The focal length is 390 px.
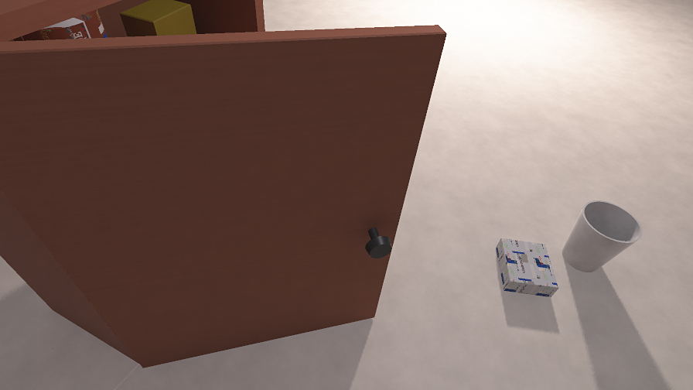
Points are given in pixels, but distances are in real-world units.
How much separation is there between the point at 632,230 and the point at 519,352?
0.274 m

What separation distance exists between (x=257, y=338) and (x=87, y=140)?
0.353 metres

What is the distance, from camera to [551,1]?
64.60 inches

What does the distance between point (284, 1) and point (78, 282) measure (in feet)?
4.383

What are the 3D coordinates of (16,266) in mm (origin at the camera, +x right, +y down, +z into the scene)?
(-384, 83, 450)

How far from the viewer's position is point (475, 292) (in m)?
0.615

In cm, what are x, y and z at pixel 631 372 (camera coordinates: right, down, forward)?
(39.9, 24.9, 54.2)

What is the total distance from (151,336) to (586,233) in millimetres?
633

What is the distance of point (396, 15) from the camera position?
55.28 inches

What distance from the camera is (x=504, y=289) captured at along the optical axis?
0.618 m

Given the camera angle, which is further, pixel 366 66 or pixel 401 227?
pixel 401 227

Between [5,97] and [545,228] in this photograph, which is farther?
[545,228]

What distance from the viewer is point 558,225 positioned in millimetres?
730

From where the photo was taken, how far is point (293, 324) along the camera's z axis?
0.520 m

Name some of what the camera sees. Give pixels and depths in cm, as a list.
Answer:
- cup (595, 245): 60.5 cm
- box (526, 268): 62.0 cm

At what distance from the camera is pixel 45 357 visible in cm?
50.2

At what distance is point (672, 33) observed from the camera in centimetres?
147.3

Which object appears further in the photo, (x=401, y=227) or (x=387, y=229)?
(x=401, y=227)
